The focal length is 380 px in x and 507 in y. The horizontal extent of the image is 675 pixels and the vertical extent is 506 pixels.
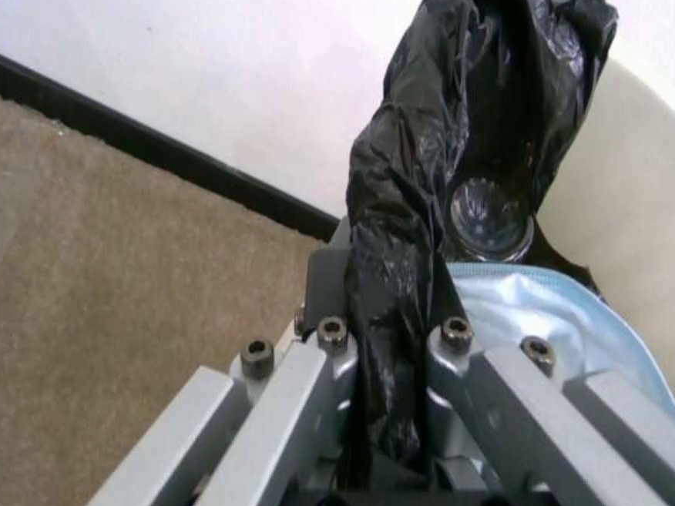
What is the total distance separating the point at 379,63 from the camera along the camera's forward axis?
1.597 feet

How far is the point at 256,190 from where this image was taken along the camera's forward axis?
0.624m

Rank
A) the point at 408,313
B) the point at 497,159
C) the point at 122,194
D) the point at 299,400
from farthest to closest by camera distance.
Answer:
the point at 122,194 > the point at 497,159 > the point at 408,313 > the point at 299,400

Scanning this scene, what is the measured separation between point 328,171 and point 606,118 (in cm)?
45.2

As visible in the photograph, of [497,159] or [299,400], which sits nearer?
[299,400]

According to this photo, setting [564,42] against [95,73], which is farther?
[95,73]

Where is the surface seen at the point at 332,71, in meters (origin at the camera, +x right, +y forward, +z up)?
(-0.006, 0.492, 0.179)

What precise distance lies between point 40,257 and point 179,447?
0.506 meters

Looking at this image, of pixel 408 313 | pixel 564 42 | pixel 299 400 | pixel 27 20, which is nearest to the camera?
pixel 299 400

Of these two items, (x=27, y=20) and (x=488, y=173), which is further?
(x=27, y=20)

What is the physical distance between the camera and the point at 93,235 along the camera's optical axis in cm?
49.2

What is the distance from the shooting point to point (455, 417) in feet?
0.298

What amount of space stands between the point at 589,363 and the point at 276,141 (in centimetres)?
49.1

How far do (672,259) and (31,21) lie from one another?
2.069 feet

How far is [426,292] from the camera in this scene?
0.098 metres

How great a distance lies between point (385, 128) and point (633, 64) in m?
0.149

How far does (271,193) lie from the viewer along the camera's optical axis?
2.076ft

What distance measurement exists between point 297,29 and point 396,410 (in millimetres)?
438

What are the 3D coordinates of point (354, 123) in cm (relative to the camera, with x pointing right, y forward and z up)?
(2.4, 54.9, 14.2)

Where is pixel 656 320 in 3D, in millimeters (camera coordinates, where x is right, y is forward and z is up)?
(183, 217, -29)

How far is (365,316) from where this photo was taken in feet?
0.307

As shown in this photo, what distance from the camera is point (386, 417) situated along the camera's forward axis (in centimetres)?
8.8

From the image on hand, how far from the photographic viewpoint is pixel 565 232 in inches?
9.04
